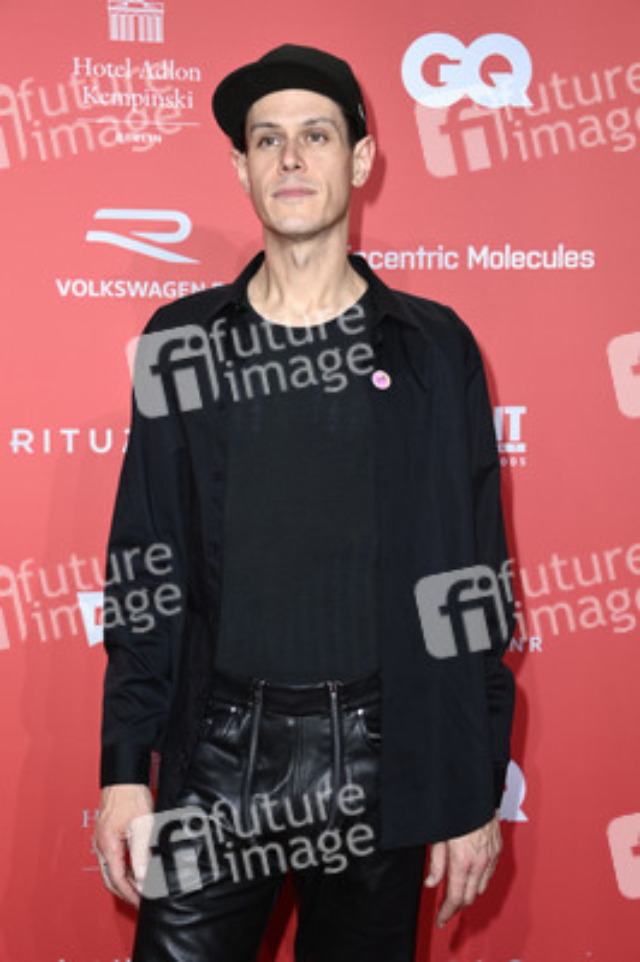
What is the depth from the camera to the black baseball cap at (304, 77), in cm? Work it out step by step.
Opposite edges: (211, 100), (364, 101)
Physical size across the line of sight: about 20.4 cm
Size in the image = sqrt((364 - 211)^2 + (101 - 100)^2) = 153 px
Focal length: about 1870 px
Depth = focal length * physical size / size in the image = 1870 * 20.4 / 153 = 249.3 cm
